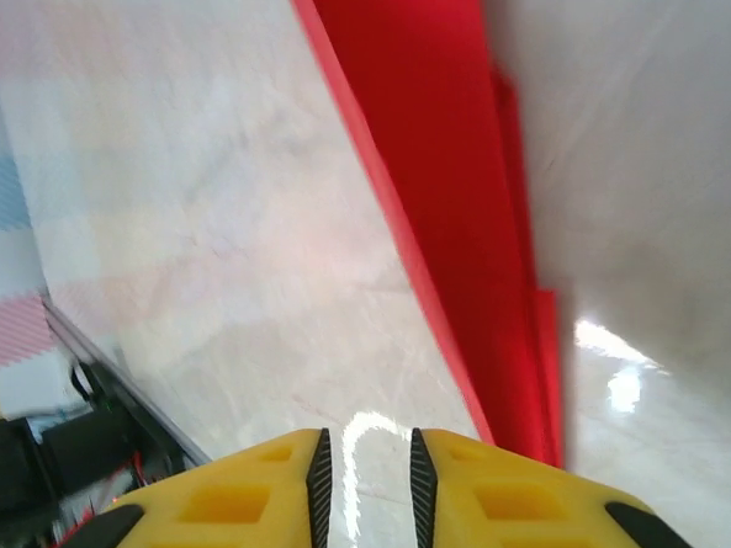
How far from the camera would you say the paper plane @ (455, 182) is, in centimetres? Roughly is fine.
The camera is separated from the paper plane @ (455, 182) by 12 cm.
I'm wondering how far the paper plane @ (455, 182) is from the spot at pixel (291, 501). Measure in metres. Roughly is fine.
Measured in 3D, the distance from the spot at pixel (291, 501) to the paper plane @ (455, 182) is 0.08 m.
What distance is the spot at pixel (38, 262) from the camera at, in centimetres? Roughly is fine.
Measured from the camera, the spot at pixel (38, 262) is 62 cm away.
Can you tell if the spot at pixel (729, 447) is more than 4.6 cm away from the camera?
yes
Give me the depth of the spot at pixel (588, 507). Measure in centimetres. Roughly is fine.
Along the camera's viewing axis, the spot at pixel (588, 507) is 6 cm out.
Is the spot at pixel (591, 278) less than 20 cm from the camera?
yes
